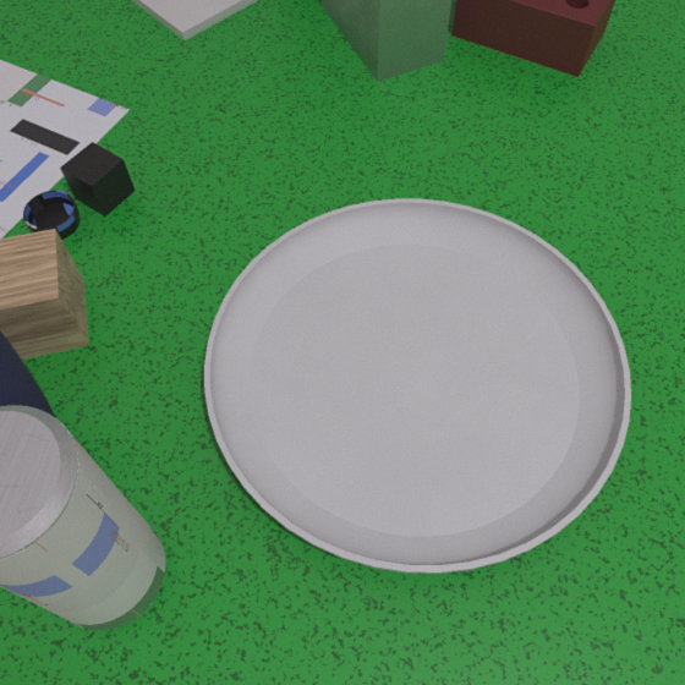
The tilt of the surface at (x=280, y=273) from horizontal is 31 deg.
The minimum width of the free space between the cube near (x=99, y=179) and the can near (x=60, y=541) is 8.0 inches.
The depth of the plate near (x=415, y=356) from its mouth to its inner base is 0.7 inches.
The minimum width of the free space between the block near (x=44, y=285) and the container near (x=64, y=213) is 1.3 inches.
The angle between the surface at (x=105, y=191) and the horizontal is 90 deg.
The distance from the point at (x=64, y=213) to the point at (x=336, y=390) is 8.6 inches.
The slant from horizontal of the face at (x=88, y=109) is 0 deg.
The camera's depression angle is 59 deg.
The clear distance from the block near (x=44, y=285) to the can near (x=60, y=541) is 4.2 inches.
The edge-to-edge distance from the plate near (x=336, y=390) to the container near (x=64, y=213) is 4.8 inches.
